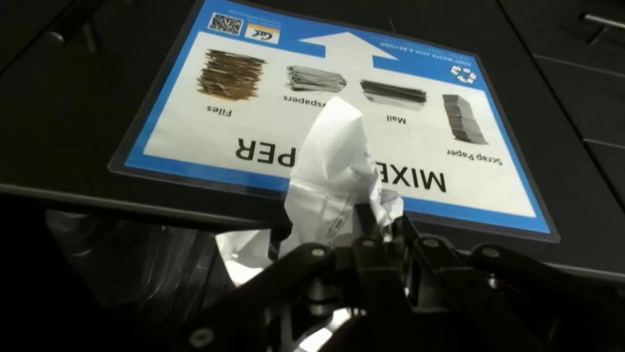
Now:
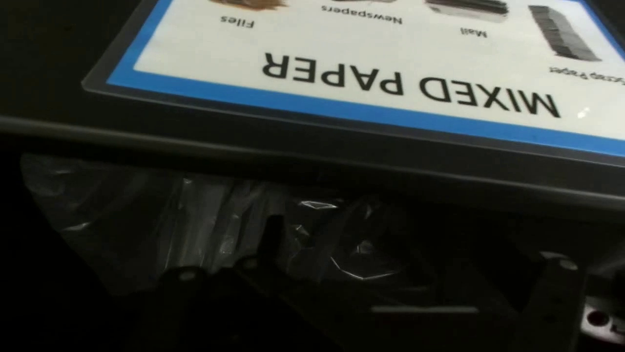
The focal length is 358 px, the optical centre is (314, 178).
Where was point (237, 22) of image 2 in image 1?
[219, 111]
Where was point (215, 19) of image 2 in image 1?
[202, 108]
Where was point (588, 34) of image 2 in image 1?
[483, 120]
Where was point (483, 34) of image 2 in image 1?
[403, 121]
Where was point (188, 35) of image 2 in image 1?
[183, 124]
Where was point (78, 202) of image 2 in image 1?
[85, 236]
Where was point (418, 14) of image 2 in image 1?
[356, 103]
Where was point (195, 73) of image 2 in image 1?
[187, 156]
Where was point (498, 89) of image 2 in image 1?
[405, 168]
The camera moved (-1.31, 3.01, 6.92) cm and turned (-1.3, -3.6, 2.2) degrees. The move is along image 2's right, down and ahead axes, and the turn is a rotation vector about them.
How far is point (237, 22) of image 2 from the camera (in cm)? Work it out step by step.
Match in image 1: (219, 111)
Lens distortion: small
Without the rotation = (219, 111) rotated by (1.3, 3.6, -2.2) degrees = (240, 107)
Shift in y = 107 - 22 = 85 px
Pixels from centre = 107 - 178 = -71 px
Depth = (focal length * move down - pixels from centre * move ahead) / shift = (358 * 3.01 - (-71) * 6.92) / 85 = (1077.58 - (-491.32)) / 85 = 1568.9 / 85 = 18.5 cm
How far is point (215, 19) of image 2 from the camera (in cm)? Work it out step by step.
Match in image 1: (202, 108)
Lens distortion: small
Without the rotation = (202, 108) rotated by (1.3, 3.6, -2.2) degrees = (223, 105)
Shift in y = 105 - 19 = 86 px
Pixels from centre = 105 - 178 = -73 px
Depth = (focal length * move down - pixels from centre * move ahead) / shift = (358 * 3.01 - (-73) * 6.92) / 86 = (1077.58 - (-505.16)) / 86 = 1582.74 / 86 = 18.4 cm
